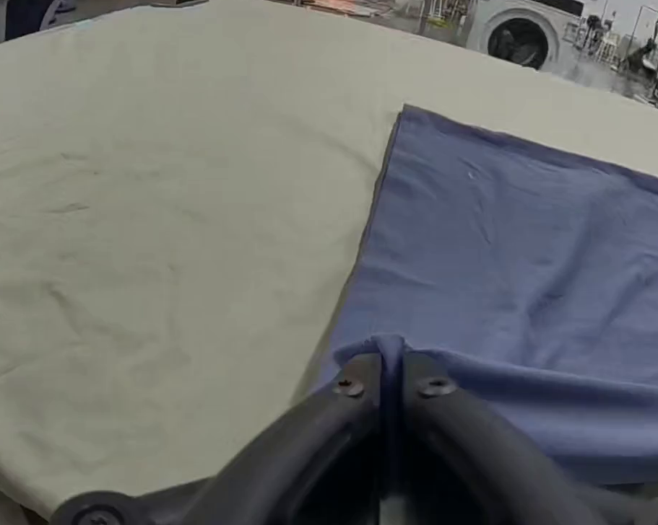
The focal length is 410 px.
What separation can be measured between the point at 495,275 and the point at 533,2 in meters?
2.128

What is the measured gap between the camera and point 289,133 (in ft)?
1.282

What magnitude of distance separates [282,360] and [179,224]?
0.406 feet

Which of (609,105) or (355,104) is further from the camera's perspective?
(609,105)

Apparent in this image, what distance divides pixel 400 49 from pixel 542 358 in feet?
2.434

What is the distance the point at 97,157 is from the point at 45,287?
5.70 inches

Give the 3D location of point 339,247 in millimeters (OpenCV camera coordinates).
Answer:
(7, -10, 281)

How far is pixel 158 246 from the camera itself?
9.97 inches

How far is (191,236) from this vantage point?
0.264 m

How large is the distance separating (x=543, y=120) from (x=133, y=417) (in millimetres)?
665

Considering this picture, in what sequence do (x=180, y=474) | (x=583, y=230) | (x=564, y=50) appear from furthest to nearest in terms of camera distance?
(x=564, y=50)
(x=583, y=230)
(x=180, y=474)

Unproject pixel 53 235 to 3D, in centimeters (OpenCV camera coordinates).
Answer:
(-18.7, -0.9, 24.0)

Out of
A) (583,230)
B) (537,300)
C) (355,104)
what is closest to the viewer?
(537,300)

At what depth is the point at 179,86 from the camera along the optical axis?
0.440 m

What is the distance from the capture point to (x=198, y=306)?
0.741 ft

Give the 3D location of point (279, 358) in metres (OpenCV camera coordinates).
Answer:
(-0.026, 0.050, 0.212)

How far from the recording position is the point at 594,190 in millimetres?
397

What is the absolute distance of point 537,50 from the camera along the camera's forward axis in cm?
185.0

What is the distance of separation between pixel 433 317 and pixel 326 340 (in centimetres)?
6.7

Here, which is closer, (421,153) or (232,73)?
(421,153)

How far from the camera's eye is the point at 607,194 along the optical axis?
0.395 metres

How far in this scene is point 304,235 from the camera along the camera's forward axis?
285 millimetres
